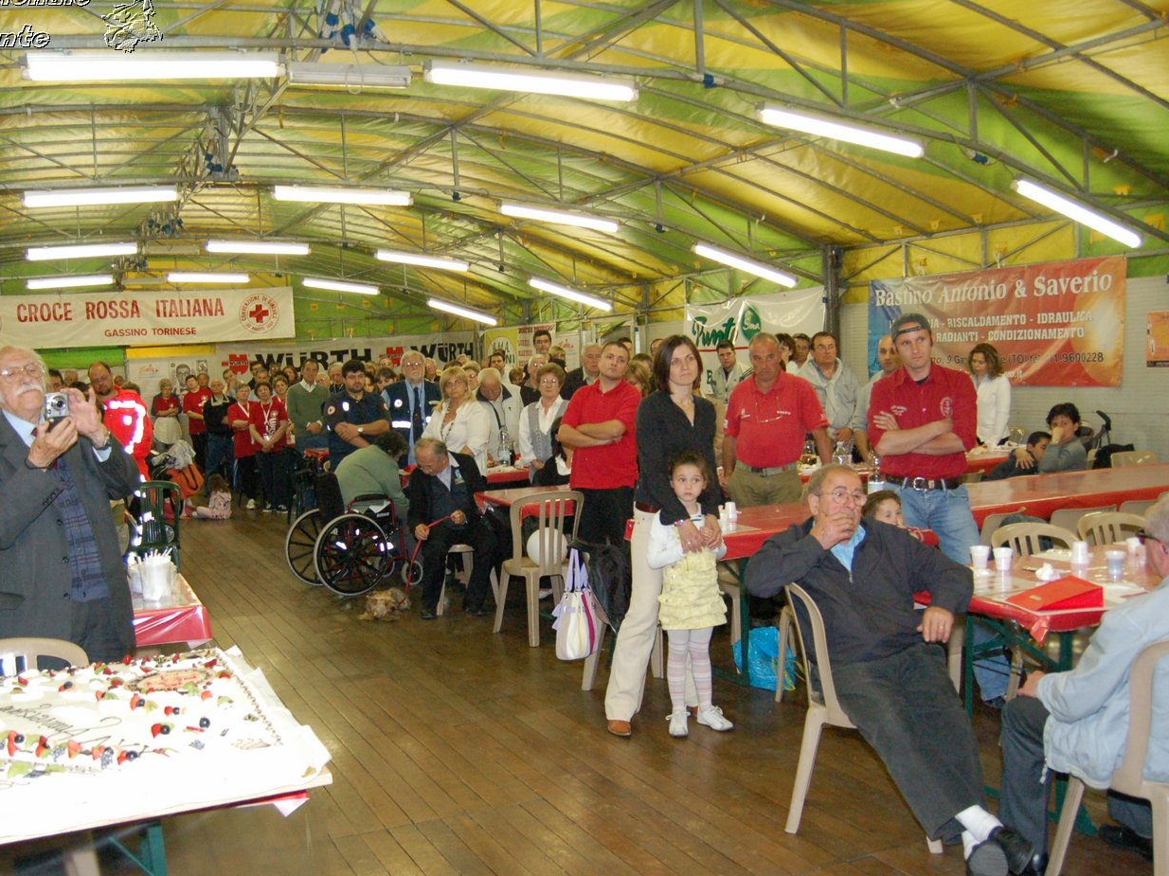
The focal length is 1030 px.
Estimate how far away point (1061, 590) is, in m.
3.441
